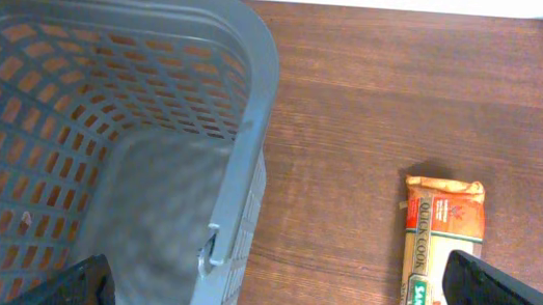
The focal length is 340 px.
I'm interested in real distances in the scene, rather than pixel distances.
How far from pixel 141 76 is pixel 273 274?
292 millimetres

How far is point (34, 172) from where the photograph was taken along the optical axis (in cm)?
37.7

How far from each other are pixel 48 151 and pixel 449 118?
1.710 feet

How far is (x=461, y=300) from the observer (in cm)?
8.5

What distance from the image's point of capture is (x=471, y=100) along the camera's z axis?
1.567 feet

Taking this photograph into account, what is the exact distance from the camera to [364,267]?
431mm

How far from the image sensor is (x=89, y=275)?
0.285ft

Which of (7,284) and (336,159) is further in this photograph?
(336,159)

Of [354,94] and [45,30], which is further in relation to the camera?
[354,94]

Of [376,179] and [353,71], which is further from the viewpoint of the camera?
[353,71]

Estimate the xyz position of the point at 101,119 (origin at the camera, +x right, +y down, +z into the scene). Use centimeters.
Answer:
(-22.6, -4.3, 45.2)

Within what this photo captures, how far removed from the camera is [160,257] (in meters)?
0.441

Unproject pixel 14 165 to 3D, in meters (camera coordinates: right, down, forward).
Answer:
(-0.267, 0.013, 0.353)

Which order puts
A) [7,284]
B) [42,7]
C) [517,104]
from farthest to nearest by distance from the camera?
[517,104]
[7,284]
[42,7]

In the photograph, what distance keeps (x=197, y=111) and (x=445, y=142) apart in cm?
34.0

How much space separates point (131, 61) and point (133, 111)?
14.9 centimetres

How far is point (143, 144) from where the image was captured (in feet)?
1.627

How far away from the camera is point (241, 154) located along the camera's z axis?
19.7 cm

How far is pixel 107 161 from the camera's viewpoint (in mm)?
485

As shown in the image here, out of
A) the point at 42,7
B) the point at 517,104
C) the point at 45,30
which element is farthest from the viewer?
the point at 517,104

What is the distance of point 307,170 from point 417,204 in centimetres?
15.2

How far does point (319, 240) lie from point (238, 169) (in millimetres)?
288

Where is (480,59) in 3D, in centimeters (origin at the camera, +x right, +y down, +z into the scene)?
(31.4, -14.0, 49.4)
